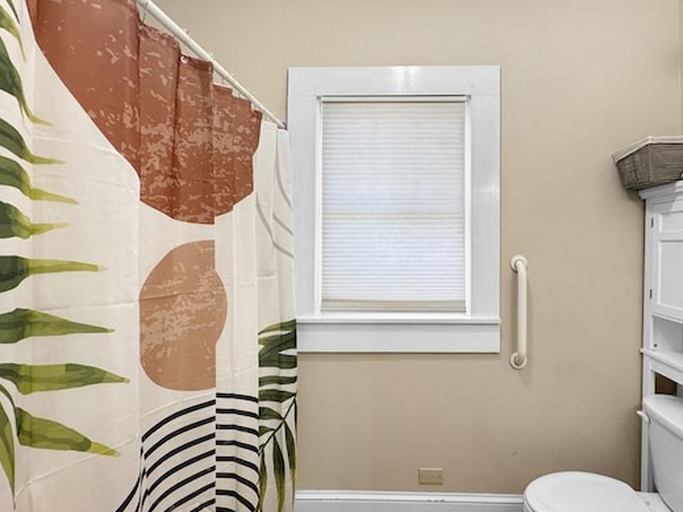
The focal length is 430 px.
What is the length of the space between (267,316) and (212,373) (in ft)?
1.36

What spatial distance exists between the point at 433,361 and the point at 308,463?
2.34ft

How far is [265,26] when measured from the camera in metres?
1.91

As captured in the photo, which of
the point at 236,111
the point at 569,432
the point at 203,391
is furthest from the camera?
the point at 569,432

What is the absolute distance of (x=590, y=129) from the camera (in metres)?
1.78

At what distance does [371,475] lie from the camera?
1846 mm

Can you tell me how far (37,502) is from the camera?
709 mm

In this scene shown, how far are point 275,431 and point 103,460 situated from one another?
81cm

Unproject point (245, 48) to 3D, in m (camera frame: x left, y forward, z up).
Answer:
(0.41, 1.92, 0.90)

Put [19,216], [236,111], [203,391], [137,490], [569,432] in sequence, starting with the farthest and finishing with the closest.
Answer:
[569,432], [236,111], [203,391], [137,490], [19,216]

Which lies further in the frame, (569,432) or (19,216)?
(569,432)

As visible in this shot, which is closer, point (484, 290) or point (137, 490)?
point (137, 490)

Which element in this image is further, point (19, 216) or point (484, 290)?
point (484, 290)

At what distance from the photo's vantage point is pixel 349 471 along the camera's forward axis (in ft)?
6.09

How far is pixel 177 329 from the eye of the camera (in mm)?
1018

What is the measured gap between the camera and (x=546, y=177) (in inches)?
70.7

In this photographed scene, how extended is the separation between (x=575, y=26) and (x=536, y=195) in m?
0.73

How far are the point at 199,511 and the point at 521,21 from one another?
212 centimetres

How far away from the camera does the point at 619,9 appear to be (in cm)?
179

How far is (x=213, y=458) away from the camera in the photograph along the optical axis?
1.11m

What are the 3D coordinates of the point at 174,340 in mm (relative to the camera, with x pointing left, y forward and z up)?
(385, 1012, -197)

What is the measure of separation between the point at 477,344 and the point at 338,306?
618mm

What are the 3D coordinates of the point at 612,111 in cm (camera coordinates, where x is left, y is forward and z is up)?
(-114, 177, 61)
